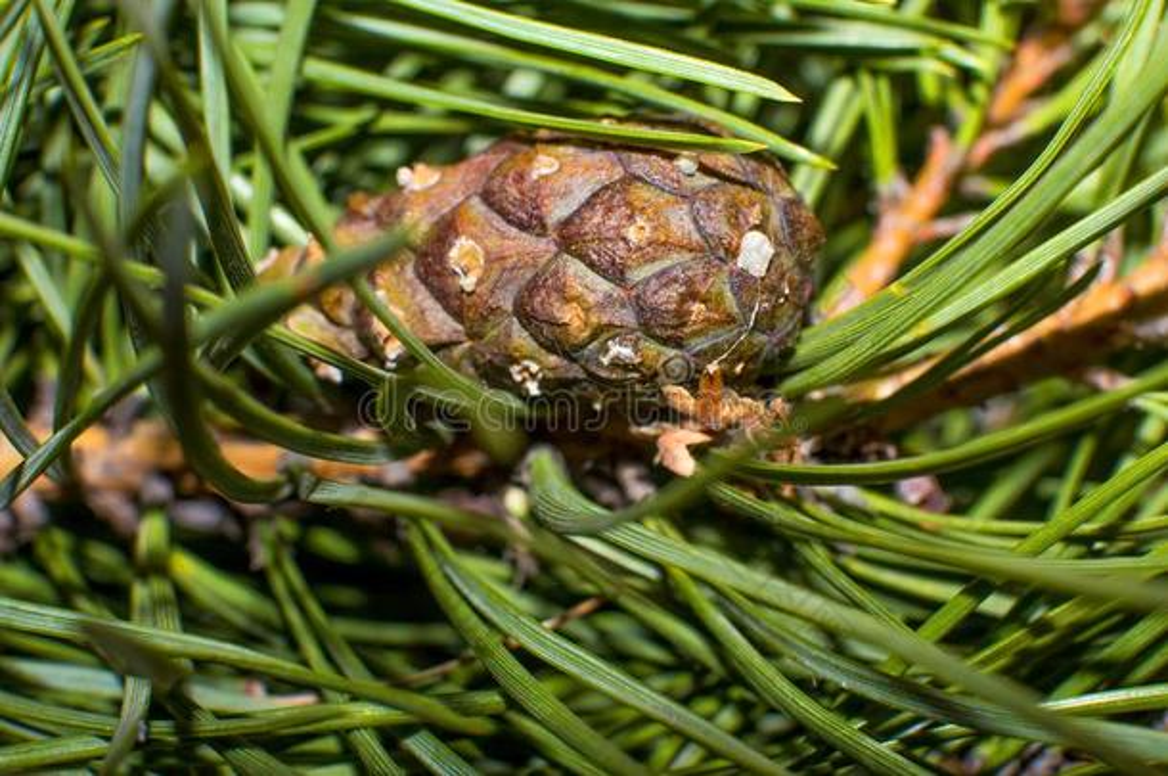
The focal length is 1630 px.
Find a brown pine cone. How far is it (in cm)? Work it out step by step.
Pixel: (584, 267)
Edge pixels: (297, 259), (814, 255)
Apparent size = √((814 − 297)² + (259 − 255)²) = 517 px
Actual size ≈ 4.0 cm
Distance from the camera = focal length × actual size ÷ apparent size = 1630 × 4.0 ÷ 517 = 12.6 cm
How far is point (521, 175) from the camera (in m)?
0.128
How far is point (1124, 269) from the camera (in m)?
0.151
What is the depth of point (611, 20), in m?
0.142
